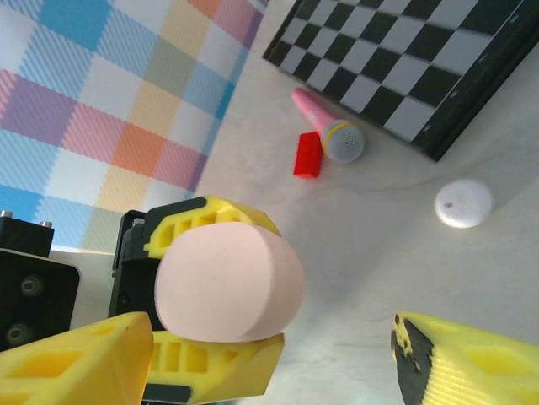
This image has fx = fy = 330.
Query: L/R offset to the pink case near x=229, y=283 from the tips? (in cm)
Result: left by 1.3 cm
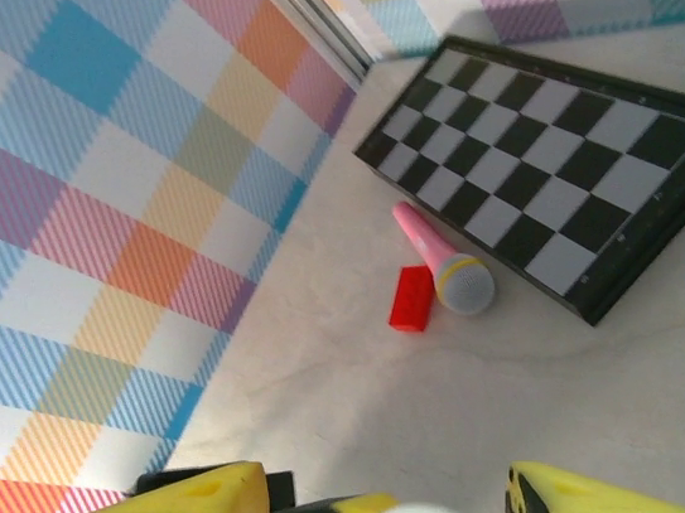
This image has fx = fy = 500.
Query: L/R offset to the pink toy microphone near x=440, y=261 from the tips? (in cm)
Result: right by 5.5 cm
